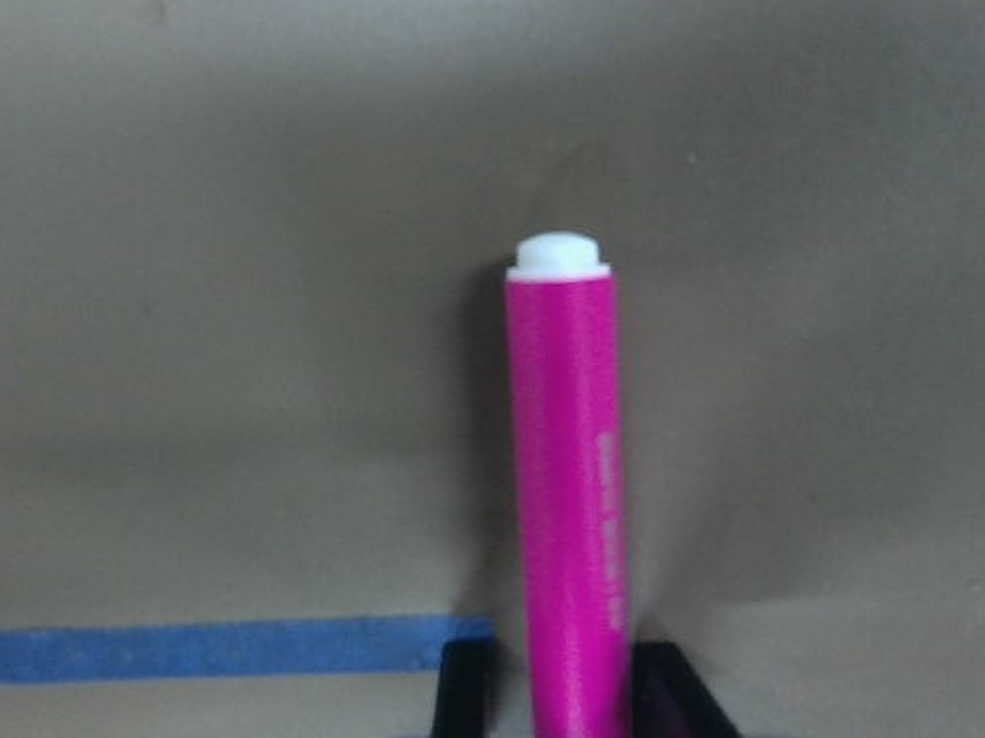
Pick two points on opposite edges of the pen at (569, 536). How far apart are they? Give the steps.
Actual size ≈ 1.5 cm
Endpoints: (521, 538), (622, 534)
Apparent size = sqrt((622 - 521)^2 + (538 - 534)^2) = 101 px
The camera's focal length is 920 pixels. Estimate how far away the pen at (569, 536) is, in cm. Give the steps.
Distance = focal length * actual size / apparent size = 920 * 1.5 / 101 = 13.7 cm
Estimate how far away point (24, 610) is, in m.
0.17
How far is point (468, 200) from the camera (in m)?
0.15
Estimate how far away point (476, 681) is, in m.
0.14
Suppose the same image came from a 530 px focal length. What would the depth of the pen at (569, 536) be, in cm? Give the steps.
Distance = focal length * actual size / apparent size = 530 * 1.5 / 101 = 7.9 cm
